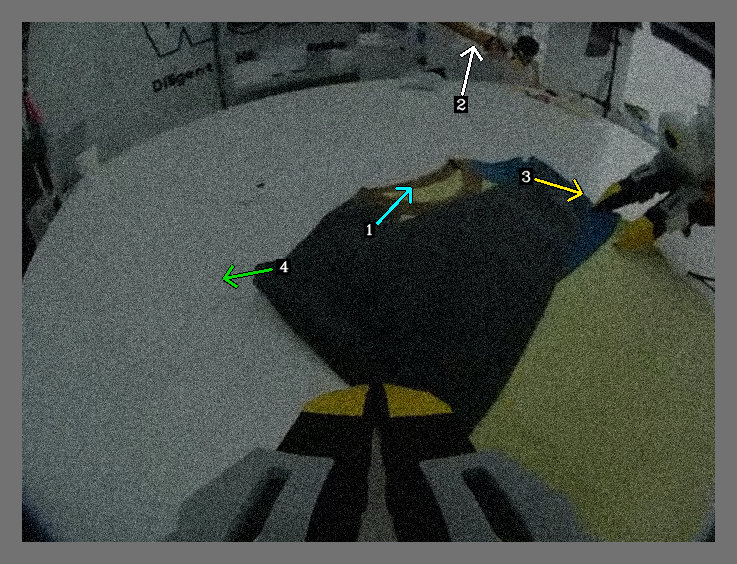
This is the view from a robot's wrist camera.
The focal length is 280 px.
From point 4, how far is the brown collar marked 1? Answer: About 178 millimeters.
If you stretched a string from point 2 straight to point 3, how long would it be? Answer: About 1343 millimeters.
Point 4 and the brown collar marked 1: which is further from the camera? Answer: The brown collar marked 1.
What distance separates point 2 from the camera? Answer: About 967 millimeters.
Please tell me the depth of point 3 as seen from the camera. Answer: About 248 millimeters.
